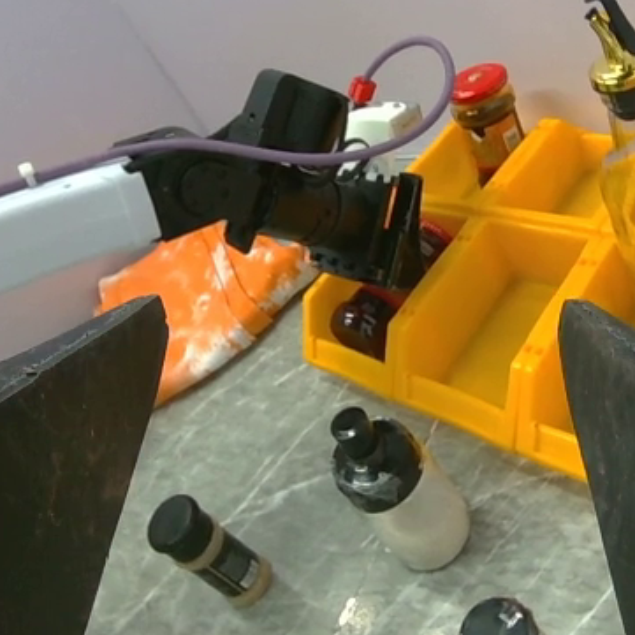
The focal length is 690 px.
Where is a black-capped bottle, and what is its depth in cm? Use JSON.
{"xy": [387, 474], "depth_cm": 43.2}
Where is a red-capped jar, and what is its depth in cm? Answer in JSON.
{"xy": [484, 109], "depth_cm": 68.0}
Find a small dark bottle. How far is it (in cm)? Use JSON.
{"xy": [183, 532], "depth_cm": 47.2}
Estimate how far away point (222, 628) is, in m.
0.524
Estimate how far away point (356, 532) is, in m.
0.535
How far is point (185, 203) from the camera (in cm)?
44.6
